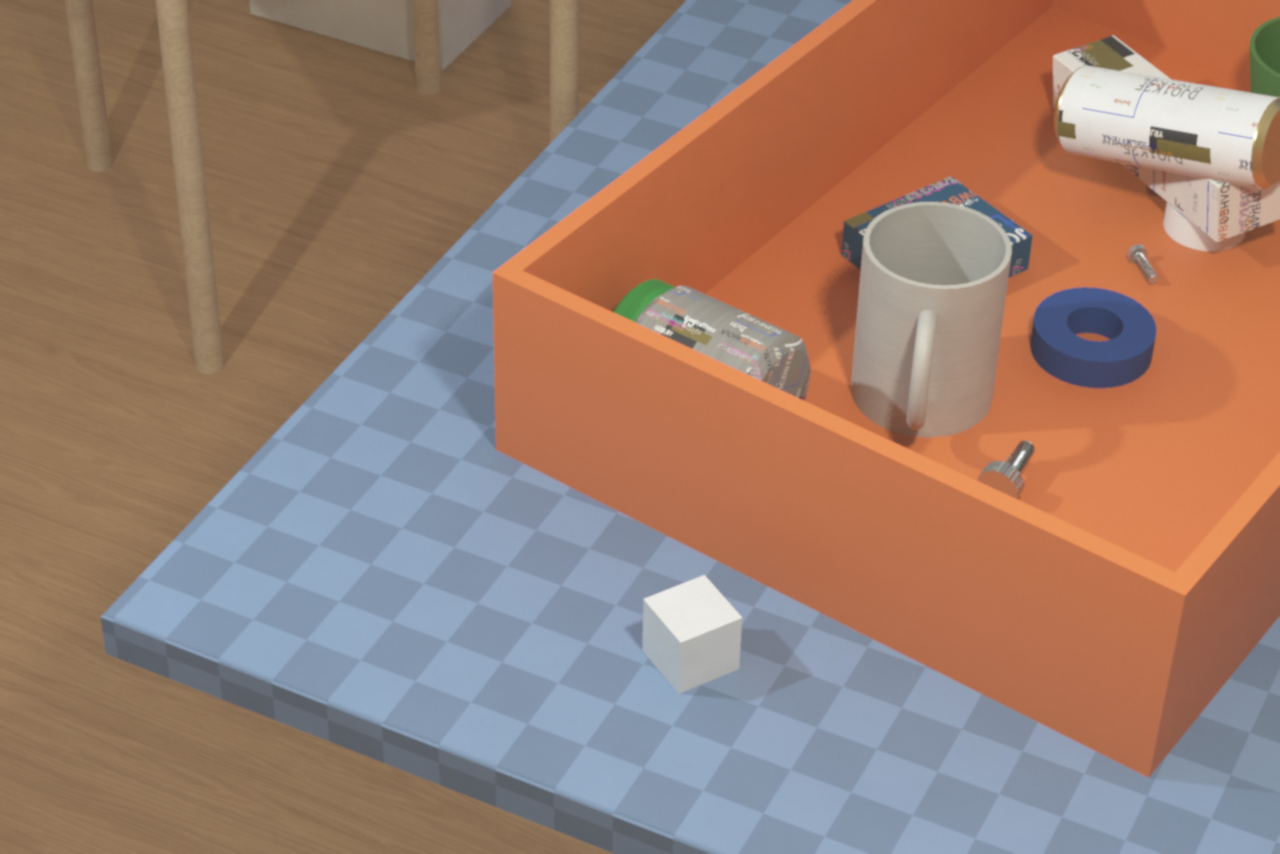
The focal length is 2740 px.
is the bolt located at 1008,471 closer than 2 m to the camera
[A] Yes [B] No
A
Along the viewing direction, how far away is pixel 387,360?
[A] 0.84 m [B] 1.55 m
B
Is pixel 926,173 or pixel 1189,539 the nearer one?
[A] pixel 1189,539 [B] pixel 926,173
A
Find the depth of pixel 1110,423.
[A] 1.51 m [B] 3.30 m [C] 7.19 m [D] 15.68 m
A
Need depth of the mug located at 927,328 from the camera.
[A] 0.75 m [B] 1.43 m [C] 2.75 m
B
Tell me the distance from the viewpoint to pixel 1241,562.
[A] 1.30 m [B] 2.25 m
A
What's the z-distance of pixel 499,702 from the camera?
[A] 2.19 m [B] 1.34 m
B
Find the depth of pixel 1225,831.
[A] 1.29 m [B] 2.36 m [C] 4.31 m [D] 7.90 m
A
